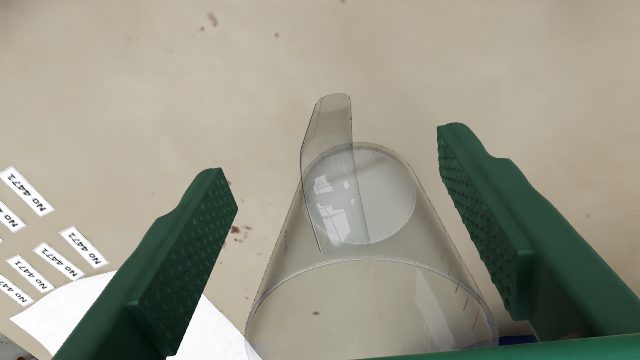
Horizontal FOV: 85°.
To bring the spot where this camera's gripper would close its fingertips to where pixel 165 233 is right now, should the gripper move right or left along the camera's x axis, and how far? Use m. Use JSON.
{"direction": "left", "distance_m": 0.051}

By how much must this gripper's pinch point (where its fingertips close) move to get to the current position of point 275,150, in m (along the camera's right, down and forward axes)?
(-0.040, -0.018, 0.134)

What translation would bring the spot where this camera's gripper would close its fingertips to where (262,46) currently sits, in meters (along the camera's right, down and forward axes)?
(-0.044, -0.087, 0.097)

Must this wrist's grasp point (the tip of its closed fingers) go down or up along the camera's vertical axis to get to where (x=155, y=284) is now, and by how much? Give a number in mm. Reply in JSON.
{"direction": "down", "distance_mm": 33}

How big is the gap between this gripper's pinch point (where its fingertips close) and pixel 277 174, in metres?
0.150

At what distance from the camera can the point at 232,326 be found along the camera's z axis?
38.3 cm

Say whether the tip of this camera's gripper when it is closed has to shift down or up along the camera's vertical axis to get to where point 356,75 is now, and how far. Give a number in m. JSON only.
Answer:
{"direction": "up", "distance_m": 0.069}

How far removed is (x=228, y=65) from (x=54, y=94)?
0.141 metres

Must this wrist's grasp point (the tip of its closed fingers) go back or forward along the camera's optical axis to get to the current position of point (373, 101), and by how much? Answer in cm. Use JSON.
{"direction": "forward", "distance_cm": 11.0}

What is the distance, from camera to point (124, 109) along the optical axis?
0.271 m

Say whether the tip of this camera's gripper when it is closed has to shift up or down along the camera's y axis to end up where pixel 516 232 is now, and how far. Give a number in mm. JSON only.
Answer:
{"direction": "down", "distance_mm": 17}

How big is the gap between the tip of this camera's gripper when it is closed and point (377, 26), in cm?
13.4

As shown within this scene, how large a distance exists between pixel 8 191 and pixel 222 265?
0.201 meters

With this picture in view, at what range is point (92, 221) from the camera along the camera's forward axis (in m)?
0.326

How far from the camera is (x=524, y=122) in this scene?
25.7 centimetres

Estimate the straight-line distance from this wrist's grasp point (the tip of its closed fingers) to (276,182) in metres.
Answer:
0.154

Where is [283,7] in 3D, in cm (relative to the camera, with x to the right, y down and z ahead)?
(-2.4, -11.3, 23.1)

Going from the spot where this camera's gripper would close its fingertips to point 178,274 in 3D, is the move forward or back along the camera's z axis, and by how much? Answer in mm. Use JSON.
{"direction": "back", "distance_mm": 43}

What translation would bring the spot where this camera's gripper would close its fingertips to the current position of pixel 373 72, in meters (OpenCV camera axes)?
(0.034, -0.070, 0.101)

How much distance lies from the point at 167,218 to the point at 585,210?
320 millimetres
